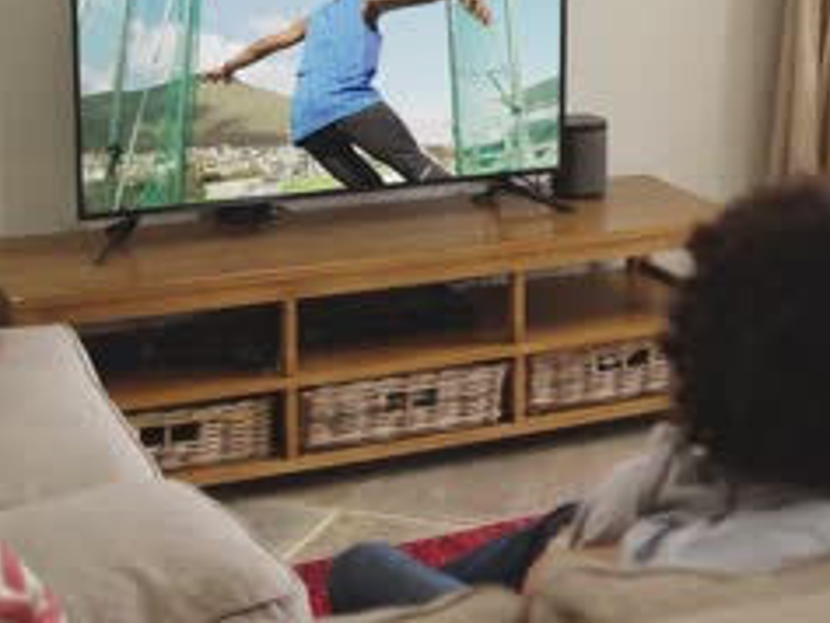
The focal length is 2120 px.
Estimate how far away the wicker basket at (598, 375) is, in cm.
469.1
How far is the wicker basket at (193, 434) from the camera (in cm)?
428.1
